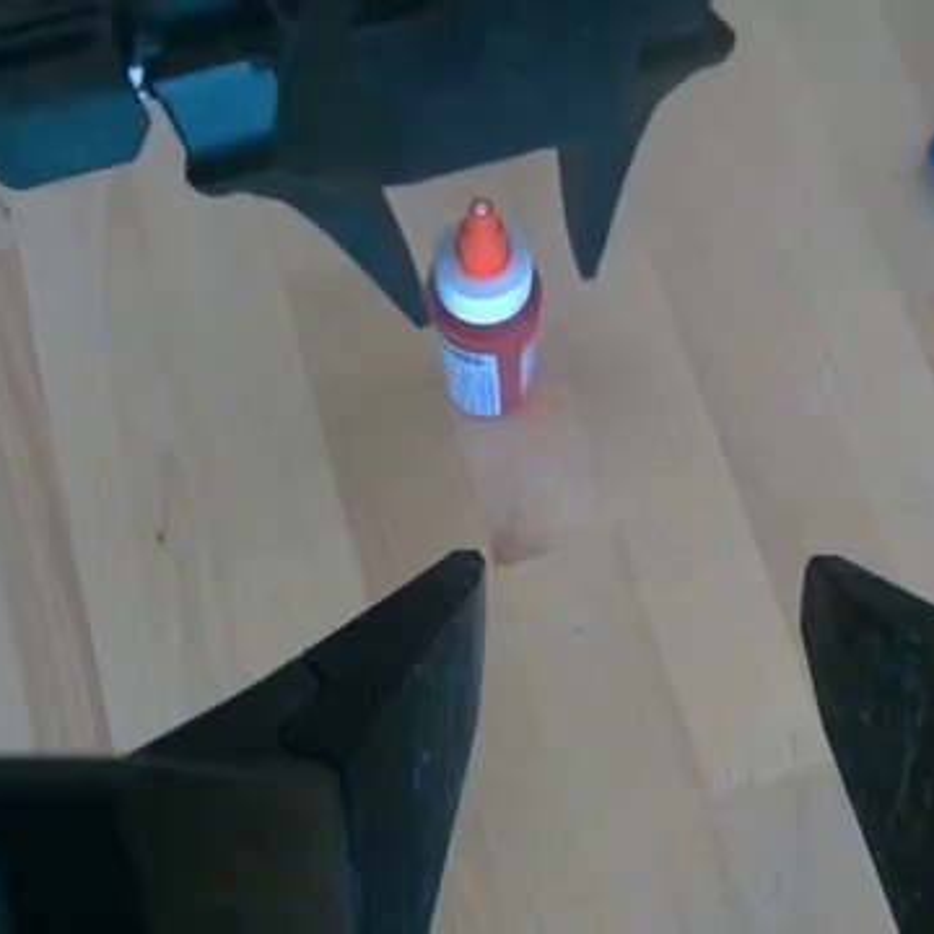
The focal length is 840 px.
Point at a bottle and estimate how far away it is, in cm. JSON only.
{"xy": [486, 333], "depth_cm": 24.8}
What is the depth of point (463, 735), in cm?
9.5
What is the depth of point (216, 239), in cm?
32.8
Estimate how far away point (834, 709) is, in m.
0.095
